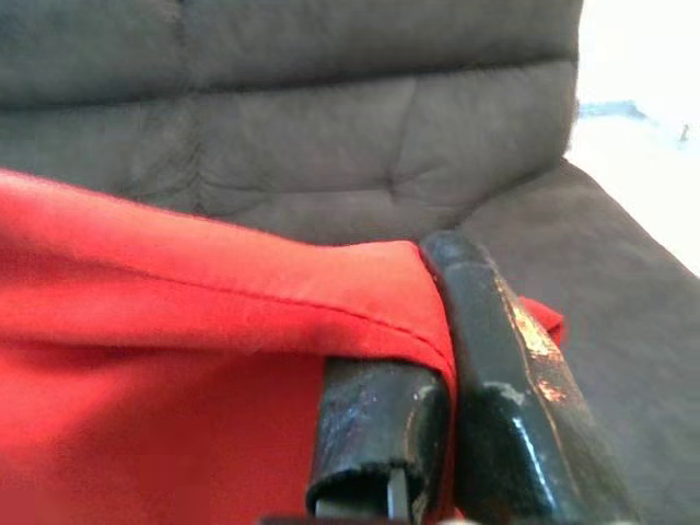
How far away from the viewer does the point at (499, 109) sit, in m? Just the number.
0.778
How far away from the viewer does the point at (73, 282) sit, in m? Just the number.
0.070
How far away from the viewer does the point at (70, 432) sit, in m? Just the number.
0.081
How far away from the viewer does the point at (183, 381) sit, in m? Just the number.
0.076
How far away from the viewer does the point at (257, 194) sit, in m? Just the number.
0.854
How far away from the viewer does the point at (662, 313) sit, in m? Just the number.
0.475
